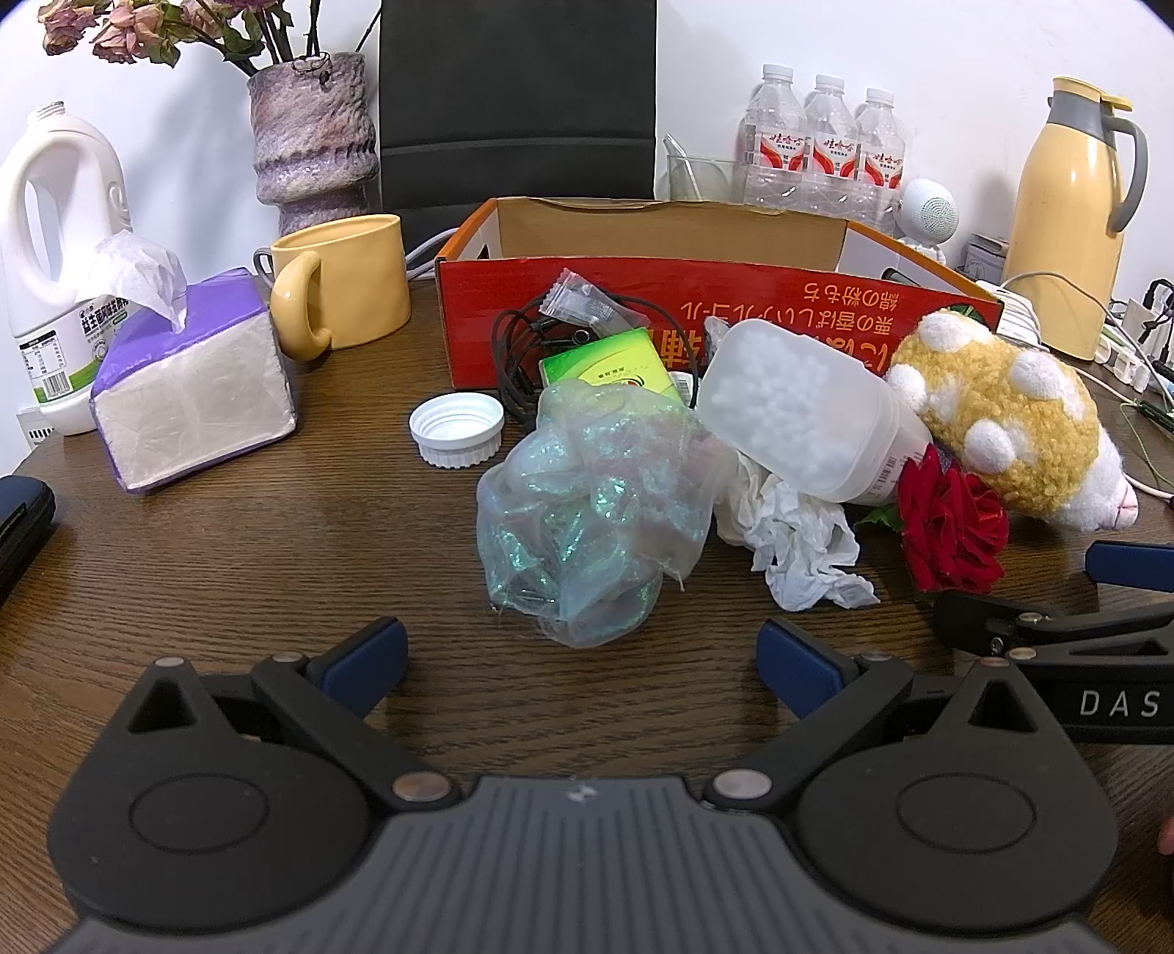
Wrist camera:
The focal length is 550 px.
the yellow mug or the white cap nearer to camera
Going with the white cap.
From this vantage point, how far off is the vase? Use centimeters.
The vase sits about 38.2 centimetres away.
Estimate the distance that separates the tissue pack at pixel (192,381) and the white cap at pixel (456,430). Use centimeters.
~12.8 centimetres
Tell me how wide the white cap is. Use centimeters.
I'd estimate 3.9 centimetres.
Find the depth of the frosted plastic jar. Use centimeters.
I'd estimate 15.7 centimetres.
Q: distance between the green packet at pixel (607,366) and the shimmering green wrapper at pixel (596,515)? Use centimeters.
Looks like 10.6 centimetres.
